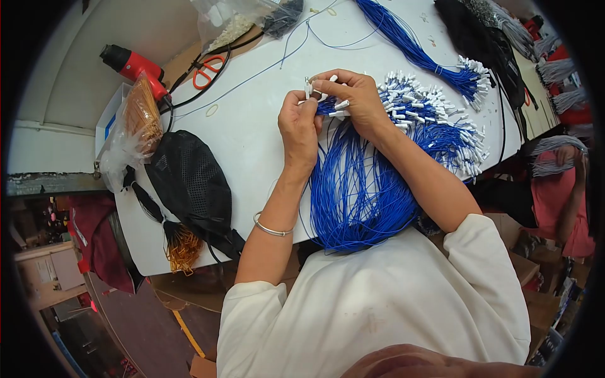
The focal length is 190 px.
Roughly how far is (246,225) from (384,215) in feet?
0.805

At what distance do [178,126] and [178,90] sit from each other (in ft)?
0.353

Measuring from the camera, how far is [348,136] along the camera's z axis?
0.306 m

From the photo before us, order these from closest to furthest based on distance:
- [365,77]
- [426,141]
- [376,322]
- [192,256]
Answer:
[376,322] < [365,77] < [426,141] < [192,256]

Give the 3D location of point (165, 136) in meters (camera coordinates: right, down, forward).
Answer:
(-0.318, -0.127, 0.345)

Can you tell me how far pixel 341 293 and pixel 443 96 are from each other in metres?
0.376

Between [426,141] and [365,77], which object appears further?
[426,141]

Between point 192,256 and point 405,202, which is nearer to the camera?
point 405,202

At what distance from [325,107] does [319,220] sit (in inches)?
7.08

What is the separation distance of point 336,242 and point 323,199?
0.078 m

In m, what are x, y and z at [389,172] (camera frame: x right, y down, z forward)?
(0.135, -0.032, 0.289)

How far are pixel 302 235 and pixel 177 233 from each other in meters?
0.254

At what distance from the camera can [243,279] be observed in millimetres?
288

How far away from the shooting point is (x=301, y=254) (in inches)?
22.13

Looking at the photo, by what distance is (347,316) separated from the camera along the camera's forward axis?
7.09 inches

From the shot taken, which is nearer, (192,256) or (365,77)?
(365,77)

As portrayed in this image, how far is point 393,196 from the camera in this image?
29.0 cm

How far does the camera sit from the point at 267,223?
0.283m

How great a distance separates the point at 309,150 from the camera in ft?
0.839

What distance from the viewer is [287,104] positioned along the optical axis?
0.256 meters

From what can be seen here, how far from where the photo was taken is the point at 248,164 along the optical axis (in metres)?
0.341

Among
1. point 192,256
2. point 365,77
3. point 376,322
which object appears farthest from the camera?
point 192,256

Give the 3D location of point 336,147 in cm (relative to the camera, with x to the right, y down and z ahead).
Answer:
(5.2, -7.4, 30.9)
